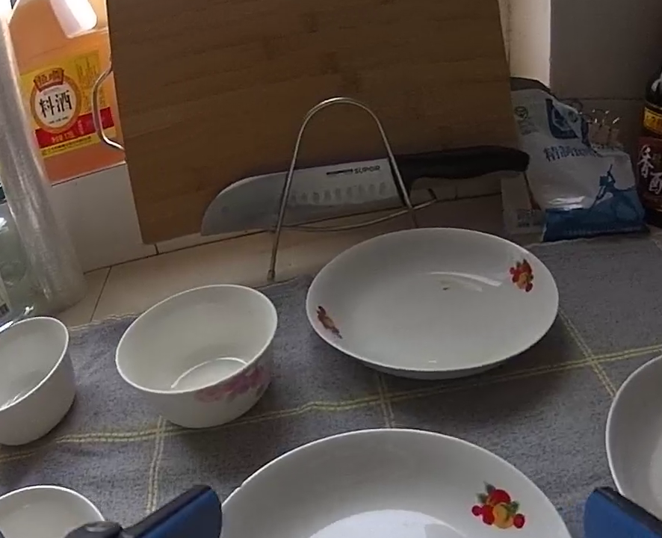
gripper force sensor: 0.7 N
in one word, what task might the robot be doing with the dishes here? tidying
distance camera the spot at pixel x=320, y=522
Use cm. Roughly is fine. 26 cm
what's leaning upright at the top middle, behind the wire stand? a wooden cutting board
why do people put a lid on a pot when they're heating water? a lid keeps the heat in so the water boils faster.
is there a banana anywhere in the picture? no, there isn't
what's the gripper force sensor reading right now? the gripper force sensor reads 0.7 N.
